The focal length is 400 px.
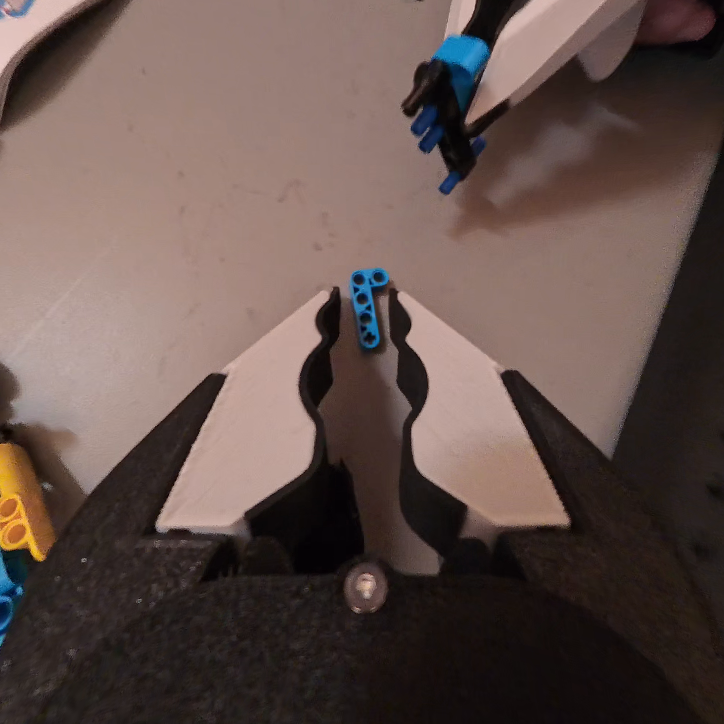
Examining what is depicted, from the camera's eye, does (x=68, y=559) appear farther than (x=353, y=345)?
No

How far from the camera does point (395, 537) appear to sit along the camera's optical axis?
149 millimetres

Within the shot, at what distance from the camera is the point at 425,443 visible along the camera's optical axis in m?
0.078

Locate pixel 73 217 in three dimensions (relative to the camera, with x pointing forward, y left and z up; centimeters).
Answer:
(15.1, 11.0, 5.6)

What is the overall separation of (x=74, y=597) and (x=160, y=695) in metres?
0.021

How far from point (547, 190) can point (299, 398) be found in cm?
16.5

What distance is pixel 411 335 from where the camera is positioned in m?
0.107

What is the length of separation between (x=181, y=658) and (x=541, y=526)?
0.052 metres

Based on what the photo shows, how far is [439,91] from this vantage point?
11.1cm

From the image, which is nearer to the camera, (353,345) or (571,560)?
(571,560)

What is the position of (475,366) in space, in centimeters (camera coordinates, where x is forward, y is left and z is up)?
(9.6, -2.8, -0.1)

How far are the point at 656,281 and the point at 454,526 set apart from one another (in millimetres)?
177

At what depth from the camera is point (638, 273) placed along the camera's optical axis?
180 mm

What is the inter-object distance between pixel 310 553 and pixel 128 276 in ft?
0.396

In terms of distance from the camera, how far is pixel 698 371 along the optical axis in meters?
0.156

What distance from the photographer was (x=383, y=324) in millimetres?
161

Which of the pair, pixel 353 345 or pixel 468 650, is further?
pixel 353 345

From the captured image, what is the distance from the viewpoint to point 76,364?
5.63 inches

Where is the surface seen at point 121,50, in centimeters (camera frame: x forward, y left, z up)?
(16.4, 10.4, 13.5)

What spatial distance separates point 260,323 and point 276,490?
0.312 feet

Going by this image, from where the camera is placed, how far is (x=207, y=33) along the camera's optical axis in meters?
0.171
